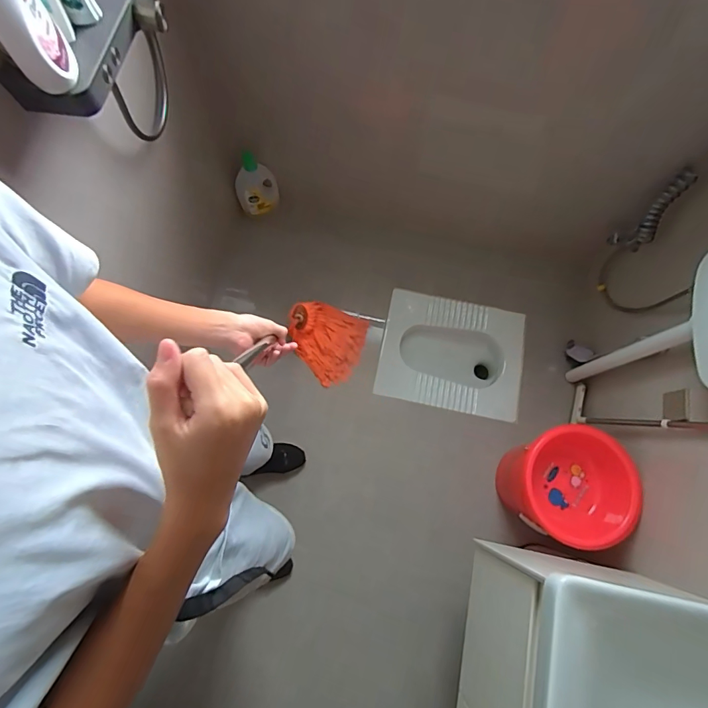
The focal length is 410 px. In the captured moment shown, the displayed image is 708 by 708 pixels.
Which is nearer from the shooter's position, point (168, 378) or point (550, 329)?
point (168, 378)

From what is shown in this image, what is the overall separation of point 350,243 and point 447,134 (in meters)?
0.60

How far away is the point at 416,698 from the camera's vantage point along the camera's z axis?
1.36 m

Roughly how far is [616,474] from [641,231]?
0.77 meters

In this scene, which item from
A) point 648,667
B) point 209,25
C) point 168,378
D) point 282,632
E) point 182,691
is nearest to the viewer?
point 168,378

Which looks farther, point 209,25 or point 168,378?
point 209,25

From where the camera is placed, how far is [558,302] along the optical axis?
66.38 inches

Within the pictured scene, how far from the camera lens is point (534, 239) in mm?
1701

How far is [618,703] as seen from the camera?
89.0 centimetres

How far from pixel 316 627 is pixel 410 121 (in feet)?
6.58

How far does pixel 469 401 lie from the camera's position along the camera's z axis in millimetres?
1613

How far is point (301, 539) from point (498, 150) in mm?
1679

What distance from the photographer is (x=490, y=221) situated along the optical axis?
5.760ft

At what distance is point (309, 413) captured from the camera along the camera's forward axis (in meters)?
1.56

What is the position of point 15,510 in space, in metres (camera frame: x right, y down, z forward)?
(-0.183, 0.085, 0.224)

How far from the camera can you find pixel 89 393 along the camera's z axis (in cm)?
32.2

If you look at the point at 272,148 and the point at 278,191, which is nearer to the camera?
the point at 272,148

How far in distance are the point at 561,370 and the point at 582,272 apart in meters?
0.39

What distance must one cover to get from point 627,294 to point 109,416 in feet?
5.57

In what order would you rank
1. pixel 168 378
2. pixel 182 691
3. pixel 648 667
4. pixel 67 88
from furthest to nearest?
pixel 182 691 → pixel 648 667 → pixel 67 88 → pixel 168 378

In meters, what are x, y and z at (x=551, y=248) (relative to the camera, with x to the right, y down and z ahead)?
(0.803, -0.429, 1.677)

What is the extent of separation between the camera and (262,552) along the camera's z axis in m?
0.79

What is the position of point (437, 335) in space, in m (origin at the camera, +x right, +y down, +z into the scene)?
(0.349, -0.076, 1.733)
